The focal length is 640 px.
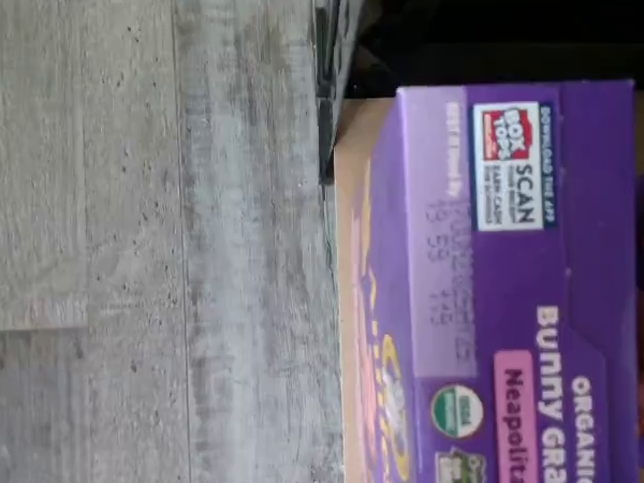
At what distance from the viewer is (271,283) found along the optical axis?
1.301 feet

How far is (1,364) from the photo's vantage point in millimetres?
385

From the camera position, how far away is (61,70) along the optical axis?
401mm

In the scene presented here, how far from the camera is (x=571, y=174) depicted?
4.96 inches

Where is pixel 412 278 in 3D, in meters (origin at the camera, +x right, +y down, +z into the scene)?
(0.018, 0.007, 0.126)

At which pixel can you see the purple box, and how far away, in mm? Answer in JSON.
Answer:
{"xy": [507, 301], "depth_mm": 124}

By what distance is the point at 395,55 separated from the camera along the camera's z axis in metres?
0.280

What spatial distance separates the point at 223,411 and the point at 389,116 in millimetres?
285

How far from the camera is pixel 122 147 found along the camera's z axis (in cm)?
39.9

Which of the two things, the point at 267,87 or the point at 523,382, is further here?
the point at 267,87

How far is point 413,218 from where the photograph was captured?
0.126 m

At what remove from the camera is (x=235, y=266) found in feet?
1.300

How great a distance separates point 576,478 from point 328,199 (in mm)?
293

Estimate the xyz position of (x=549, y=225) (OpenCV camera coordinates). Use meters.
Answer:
(0.044, -0.003, 0.125)

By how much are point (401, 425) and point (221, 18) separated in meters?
0.329

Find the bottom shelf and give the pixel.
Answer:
(348,259)

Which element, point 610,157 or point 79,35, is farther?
point 79,35

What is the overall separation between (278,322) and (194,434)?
0.270 ft

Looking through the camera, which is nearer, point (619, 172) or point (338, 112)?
point (619, 172)
